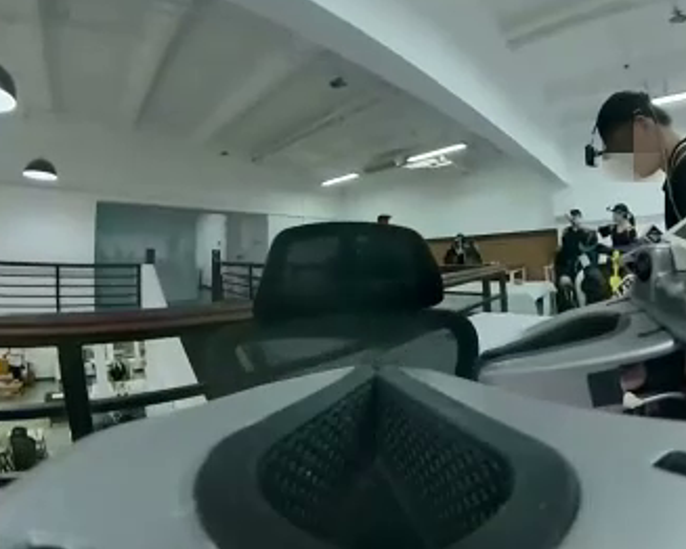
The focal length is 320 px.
### Camera distance of the surface at (227, 78)? Round it. Tell me briefly.
The depth is 3.6 m.

### Camera distance of the surface at (282, 279)? Round it. Tell me briefly.
The depth is 0.6 m.

### Camera distance of the surface at (512, 101)? Round it. Tell me briefly.
The depth is 2.6 m.

### Camera distance of the surface at (124, 233)? Round it. Tell me briefly.
The depth is 5.4 m.

### Camera distance of the surface at (225, 112)? Round it. Tell me briefly.
The depth is 4.6 m.

